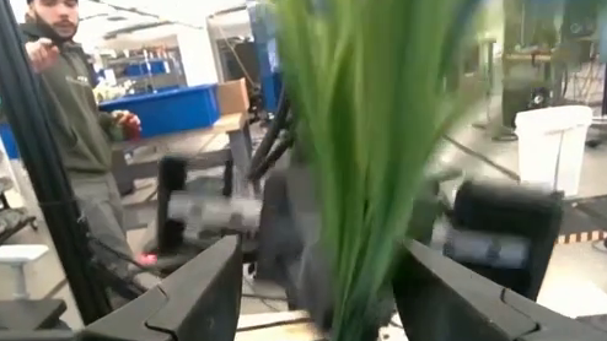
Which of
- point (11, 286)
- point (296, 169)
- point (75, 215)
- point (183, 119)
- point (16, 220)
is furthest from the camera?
point (16, 220)

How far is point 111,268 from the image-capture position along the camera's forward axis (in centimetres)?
51.3

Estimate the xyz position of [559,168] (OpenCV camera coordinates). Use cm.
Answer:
(182.1, -1.0, 292.2)

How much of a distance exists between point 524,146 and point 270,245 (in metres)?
3.208

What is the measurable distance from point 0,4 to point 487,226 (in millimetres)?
521

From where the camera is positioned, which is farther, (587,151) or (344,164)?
(587,151)

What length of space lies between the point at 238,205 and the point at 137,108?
206.1 cm

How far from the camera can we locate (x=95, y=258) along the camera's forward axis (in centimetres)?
50.6

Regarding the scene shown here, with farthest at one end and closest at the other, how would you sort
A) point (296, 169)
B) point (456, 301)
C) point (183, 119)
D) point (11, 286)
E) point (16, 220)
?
1. point (16, 220)
2. point (183, 119)
3. point (11, 286)
4. point (296, 169)
5. point (456, 301)

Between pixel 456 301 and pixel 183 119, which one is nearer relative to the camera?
pixel 456 301

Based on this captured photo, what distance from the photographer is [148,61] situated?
3.621 m

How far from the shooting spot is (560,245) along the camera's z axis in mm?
2381

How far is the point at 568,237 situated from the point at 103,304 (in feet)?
8.816

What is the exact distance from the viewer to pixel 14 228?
3.278 meters

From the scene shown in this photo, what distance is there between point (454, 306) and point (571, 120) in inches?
130.41

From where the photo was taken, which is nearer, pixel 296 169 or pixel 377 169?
pixel 377 169

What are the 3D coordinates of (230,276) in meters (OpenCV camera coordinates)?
(-0.017, 0.024, 0.090)

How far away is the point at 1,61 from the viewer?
43.1 centimetres

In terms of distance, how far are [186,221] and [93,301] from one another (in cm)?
42.8

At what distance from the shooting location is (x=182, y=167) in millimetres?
195

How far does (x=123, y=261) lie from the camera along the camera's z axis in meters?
0.540

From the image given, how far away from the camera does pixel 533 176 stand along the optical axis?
2.990m

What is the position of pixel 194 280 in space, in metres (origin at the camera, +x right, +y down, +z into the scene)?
(-0.021, 0.021, 0.075)
